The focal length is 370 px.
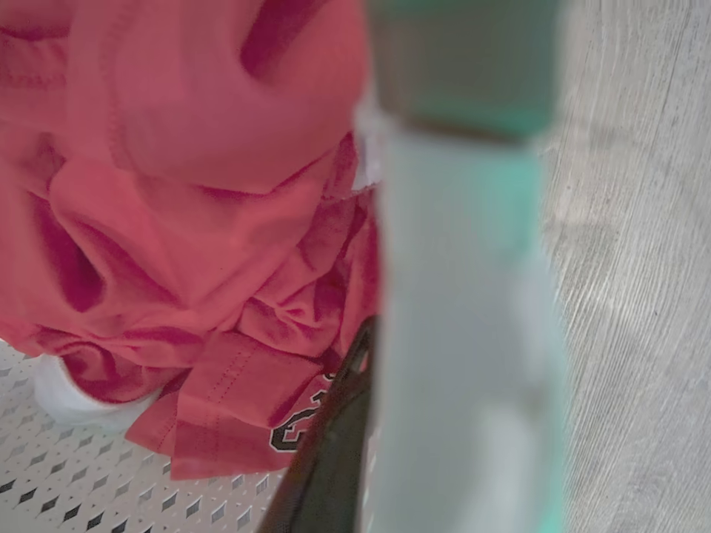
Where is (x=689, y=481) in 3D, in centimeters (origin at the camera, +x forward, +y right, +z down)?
(24.2, 25.0, 16.3)

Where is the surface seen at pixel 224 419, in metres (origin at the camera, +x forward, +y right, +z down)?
(0.198, -0.068, 0.079)

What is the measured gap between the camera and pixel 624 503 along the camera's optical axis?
258 millimetres

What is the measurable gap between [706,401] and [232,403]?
311 millimetres

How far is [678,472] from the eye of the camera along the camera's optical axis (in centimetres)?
24.3

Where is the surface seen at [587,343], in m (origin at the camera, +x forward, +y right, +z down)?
(0.238, 0.161, 0.053)

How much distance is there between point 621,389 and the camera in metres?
0.242

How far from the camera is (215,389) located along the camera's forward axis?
0.635ft

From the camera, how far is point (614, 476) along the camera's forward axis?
0.840 ft

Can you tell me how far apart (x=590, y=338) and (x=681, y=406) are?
0.085m

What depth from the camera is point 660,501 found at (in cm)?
25.1

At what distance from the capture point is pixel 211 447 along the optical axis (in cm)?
19.7

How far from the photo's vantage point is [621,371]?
0.239 meters

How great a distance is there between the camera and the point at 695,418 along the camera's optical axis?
0.232 m
